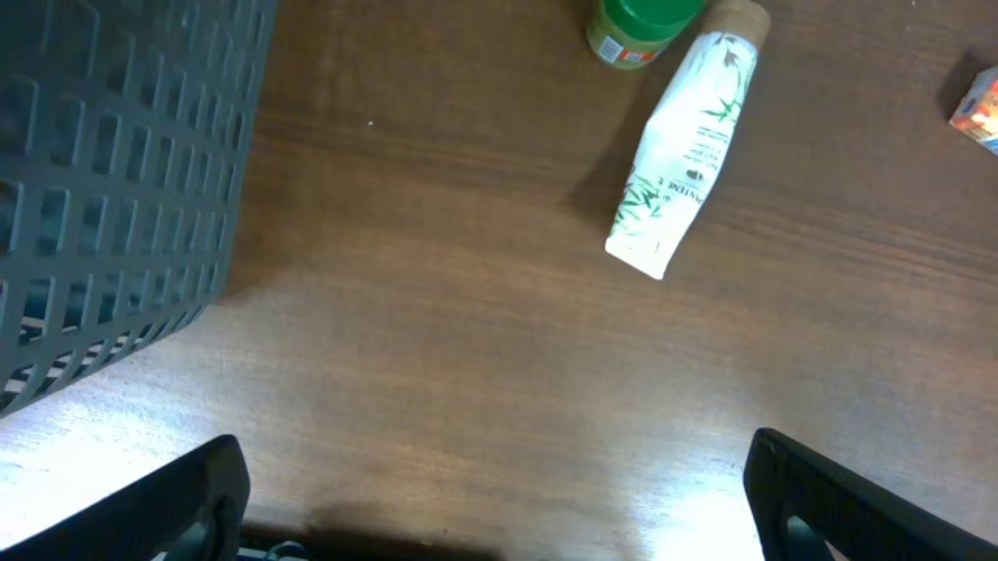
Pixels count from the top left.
Aiming the tool tip at the tube at (x=688, y=134) without moving forward requires 0.14 meters to the right and 0.00 meters up.
The range from the camera to the tube at (x=688, y=134) is 0.39 meters.
